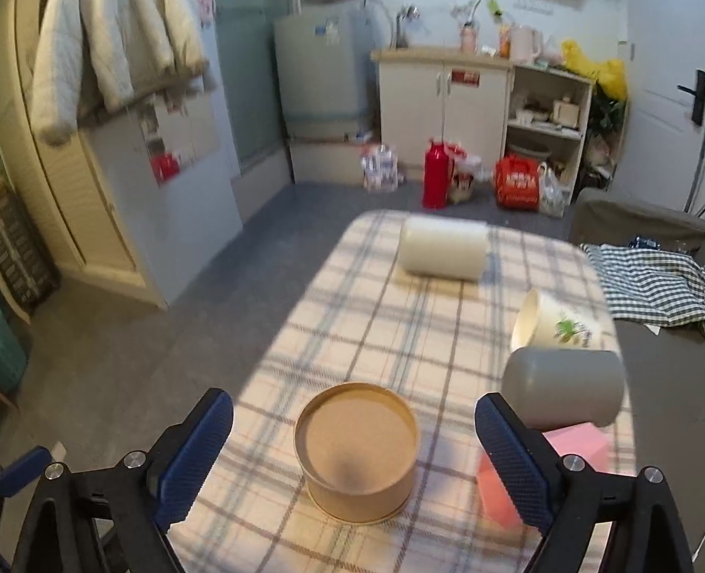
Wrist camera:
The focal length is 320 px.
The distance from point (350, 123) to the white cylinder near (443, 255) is 155.3cm.
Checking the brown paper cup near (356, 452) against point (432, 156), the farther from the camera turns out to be point (432, 156).
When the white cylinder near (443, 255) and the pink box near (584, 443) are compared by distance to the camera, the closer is the pink box.
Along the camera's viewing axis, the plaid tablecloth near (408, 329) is 33.6cm out.
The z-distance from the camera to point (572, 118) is 136.1cm.
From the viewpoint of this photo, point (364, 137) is 171.6cm away.
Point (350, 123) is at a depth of 164.1cm.
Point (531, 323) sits 29.0cm from the camera.
